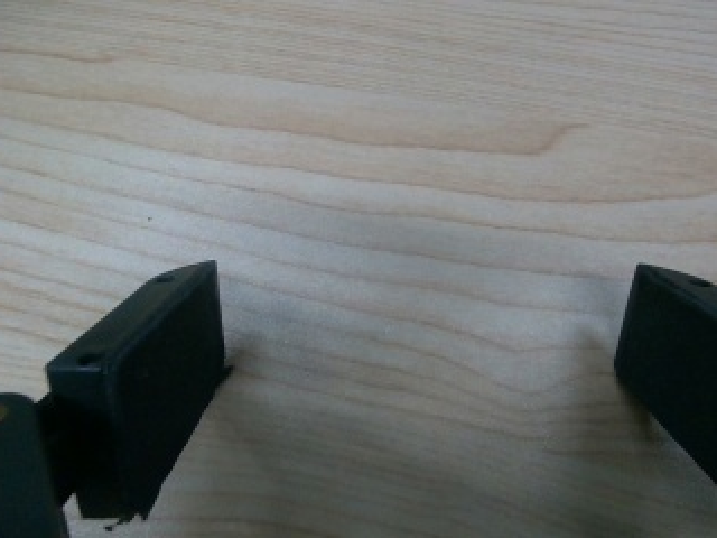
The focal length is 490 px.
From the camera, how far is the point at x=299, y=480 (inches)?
About 3.5 in.
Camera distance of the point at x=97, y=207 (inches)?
4.7 in, roughly.
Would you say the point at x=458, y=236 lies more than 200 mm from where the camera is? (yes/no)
No.
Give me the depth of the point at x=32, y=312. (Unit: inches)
That's 4.2 in.
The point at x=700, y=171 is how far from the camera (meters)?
0.120 m from the camera.
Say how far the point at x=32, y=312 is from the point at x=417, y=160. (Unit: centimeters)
9.6 cm
